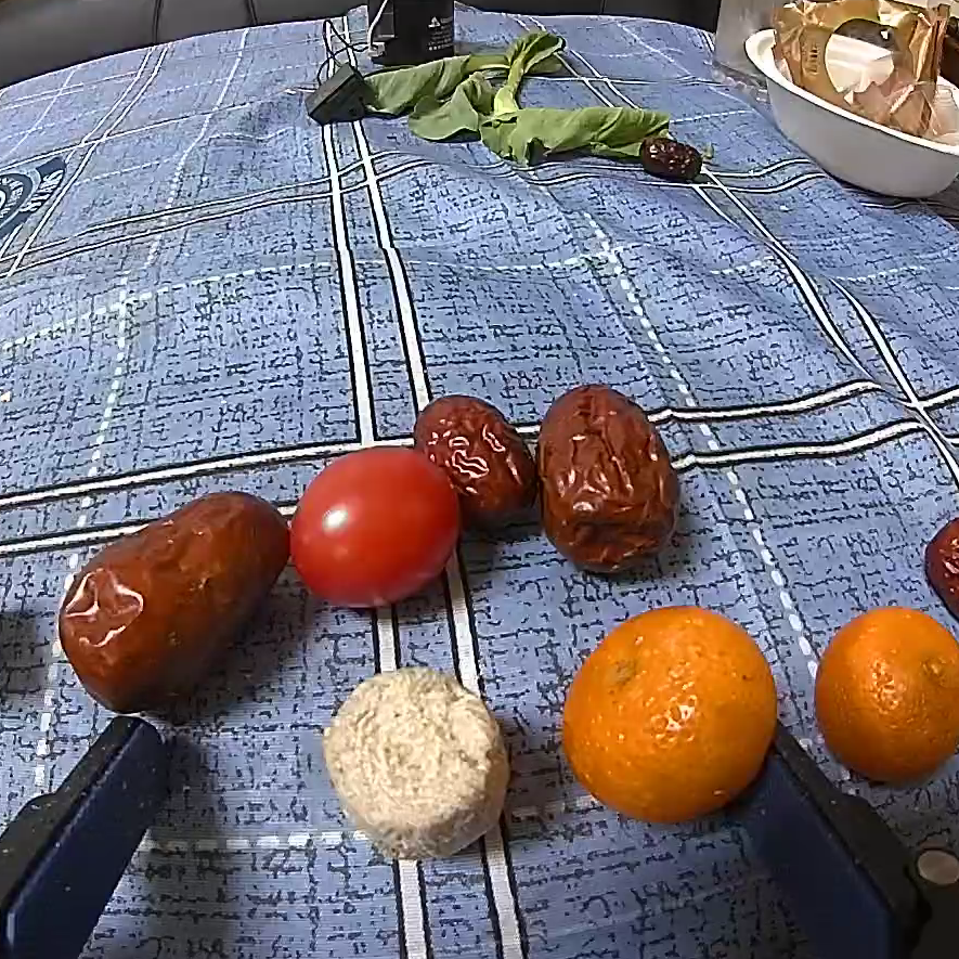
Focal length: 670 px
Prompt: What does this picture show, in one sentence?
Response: A gripper's view of assorted fruit and a pale round piece of food on a blue checked tablecloth, with leafy greens and a white bowl behind.

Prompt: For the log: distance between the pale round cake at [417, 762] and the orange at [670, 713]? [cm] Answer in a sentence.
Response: The real-world distance between the pale round cake at [417, 762] and the orange at [670, 713] is approximately 3.6 centimetres.

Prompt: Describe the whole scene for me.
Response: A table with a blue plaid cloth has several wrinkled reddish-brown dried fruits, a shiny red tomato, small orange citrus fruits and a pale round crumbly piece on it. Dark gripper jaws come in at the bottom corners. Further back there are green leaves, a small black device, and a white bowl holding shiny brown wrappers.

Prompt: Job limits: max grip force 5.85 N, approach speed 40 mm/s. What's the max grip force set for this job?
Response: 5.85 N

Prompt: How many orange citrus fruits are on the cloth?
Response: Two

